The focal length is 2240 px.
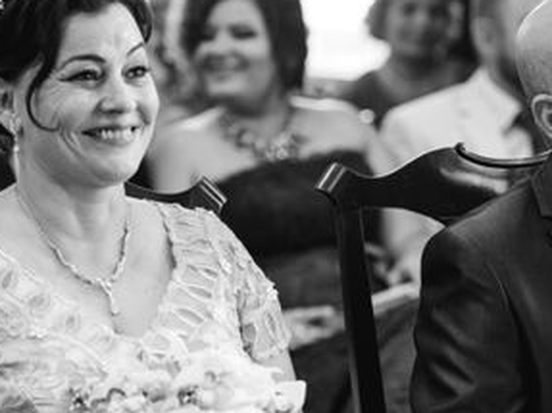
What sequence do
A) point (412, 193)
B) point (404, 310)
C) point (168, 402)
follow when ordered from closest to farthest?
1. point (168, 402)
2. point (412, 193)
3. point (404, 310)

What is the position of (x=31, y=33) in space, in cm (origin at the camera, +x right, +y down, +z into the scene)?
(-32, -23, 297)

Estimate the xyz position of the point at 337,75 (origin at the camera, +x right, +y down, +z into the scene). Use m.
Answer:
(0.24, -0.52, 8.87)

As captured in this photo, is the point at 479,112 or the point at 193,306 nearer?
the point at 193,306

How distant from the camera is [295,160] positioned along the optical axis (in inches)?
201

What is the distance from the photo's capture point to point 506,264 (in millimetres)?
2971

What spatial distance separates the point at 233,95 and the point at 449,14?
6.63 feet

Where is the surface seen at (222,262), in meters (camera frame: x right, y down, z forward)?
(-0.07, 0.08, 3.10)

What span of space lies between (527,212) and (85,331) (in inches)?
24.3

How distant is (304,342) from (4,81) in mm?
1598

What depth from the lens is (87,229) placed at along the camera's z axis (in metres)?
3.04

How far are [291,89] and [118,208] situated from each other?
2.24 m

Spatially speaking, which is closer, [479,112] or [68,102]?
[68,102]

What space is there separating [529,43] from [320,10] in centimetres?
614

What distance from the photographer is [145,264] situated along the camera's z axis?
307 centimetres

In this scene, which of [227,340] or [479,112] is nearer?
[227,340]

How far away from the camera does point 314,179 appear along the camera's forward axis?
199 inches

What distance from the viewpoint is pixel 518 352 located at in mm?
2947

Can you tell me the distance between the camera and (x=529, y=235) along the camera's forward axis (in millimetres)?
3000

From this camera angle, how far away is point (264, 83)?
5.21 meters

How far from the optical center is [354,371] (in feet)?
10.3

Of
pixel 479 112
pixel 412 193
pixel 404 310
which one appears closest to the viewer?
pixel 412 193

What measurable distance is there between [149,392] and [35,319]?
0.34 meters
